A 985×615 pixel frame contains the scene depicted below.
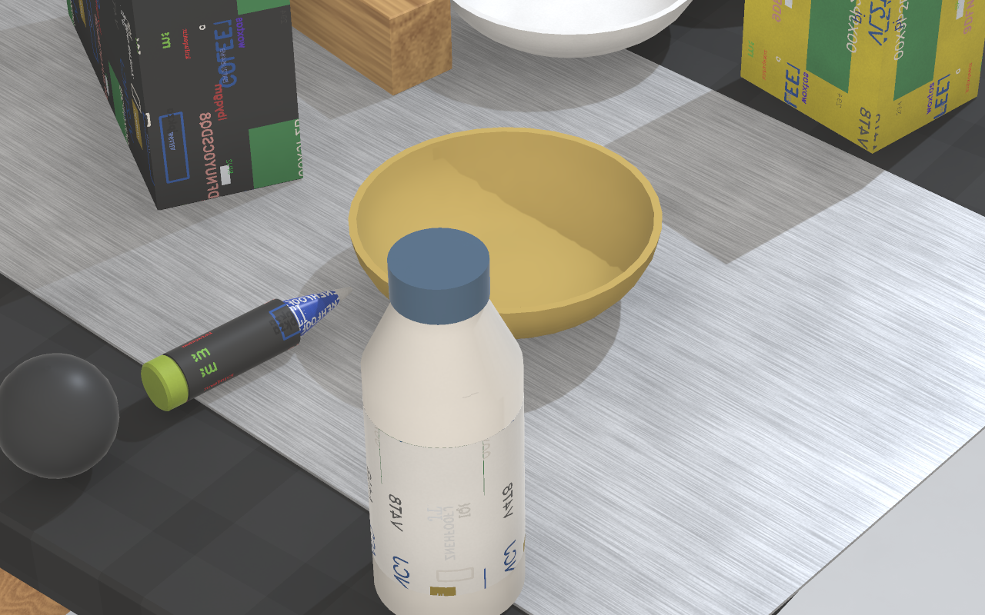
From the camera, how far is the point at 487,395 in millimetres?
728

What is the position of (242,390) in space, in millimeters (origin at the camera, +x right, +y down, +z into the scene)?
(-89, 30, 874)

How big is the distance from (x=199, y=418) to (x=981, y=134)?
1.132 feet

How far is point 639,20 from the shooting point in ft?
3.312

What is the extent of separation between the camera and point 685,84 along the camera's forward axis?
1024 millimetres

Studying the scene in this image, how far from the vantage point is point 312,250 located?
3.078 ft

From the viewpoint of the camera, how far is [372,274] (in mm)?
877

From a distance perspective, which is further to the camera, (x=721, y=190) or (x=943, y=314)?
(x=721, y=190)

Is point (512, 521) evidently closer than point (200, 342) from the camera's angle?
Yes

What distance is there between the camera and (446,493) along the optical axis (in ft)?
2.443

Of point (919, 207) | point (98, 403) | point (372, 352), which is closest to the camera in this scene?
point (372, 352)

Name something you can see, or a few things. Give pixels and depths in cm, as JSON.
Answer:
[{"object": "ball", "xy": [57, 416], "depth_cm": 81.4}, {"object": "bottle", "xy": [444, 434], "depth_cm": 73.0}]

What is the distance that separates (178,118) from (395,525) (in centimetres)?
24.2

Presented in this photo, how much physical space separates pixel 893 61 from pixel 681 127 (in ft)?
0.299

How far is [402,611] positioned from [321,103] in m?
0.299

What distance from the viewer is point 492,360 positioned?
728 millimetres

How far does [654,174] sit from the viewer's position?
97.4cm

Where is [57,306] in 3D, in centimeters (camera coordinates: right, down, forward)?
(-16.1, 0.0, 91.4)
